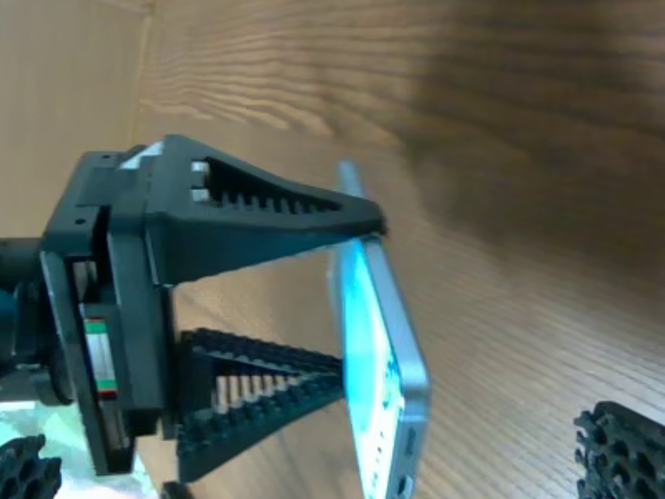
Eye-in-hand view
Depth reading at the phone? approx. 5.3 inches
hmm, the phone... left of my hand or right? right
